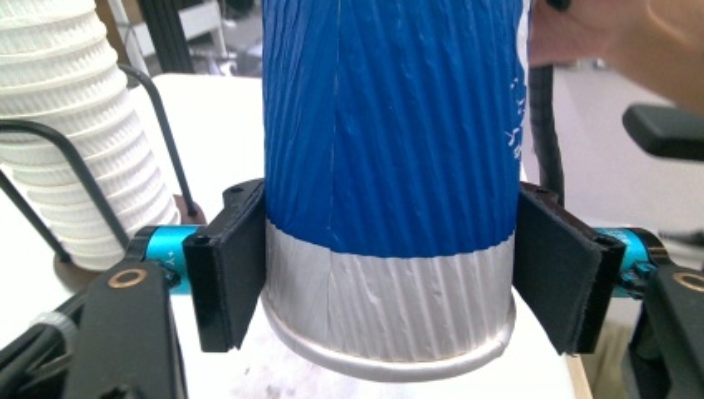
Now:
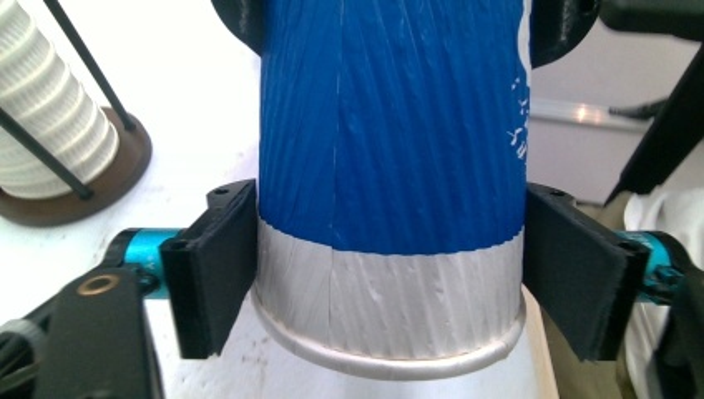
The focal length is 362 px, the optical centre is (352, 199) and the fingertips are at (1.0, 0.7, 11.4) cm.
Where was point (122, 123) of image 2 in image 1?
[186, 209]
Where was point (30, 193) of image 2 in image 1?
[95, 265]
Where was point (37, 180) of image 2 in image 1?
[104, 253]
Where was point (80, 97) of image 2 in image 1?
[159, 185]
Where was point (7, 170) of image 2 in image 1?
[83, 242]
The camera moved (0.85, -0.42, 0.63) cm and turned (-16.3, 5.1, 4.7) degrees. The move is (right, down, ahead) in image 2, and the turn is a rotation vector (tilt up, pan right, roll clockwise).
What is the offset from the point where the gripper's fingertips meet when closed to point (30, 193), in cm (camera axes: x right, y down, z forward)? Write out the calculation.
In image 1: (95, 265)
Lens distortion: small
Without the rotation = (95, 265) rotated by (16.3, -5.1, -4.7) degrees = (52, 185)
Parallax in x = 52 − 30 = 22 px
Pixels from centre = 52 − 352 = -300 px
Depth = (focal length × move right − pixels from centre × move ahead) ÷ parallax = (362 × 0.85 − (-300) × 0.63) ÷ 22 = (307.7 − (-189)) ÷ 22 = 496.7 ÷ 22 = 22.6 cm
Right of the camera ≈ -20.3 cm
Down from the camera ≈ -0.3 cm
Offset = (right, down, depth) − fingertips = (-20.3, -0.3, 22.6) − (1.0, 0.7, 11.4) = (-21.3, -1.0, 11.2) cm
Would the fingertips close on that exact spot? no
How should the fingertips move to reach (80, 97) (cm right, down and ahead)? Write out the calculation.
In image 1: (159, 185)
Lens distortion: small, but the point shifts too little to triangulate reliably
Depth by eye ≈ 22.6 cm
Right of the camera ≈ -17.2 cm
Down from the camera ≈ -6.4 cm
Offset = (right, down, depth) − fingertips = (-17.2, -6.4, 22.6) − (1.0, 0.7, 11.4) = (-18.2, -7.1, 11.2) cm
Would the fingertips close on that exact spot? no
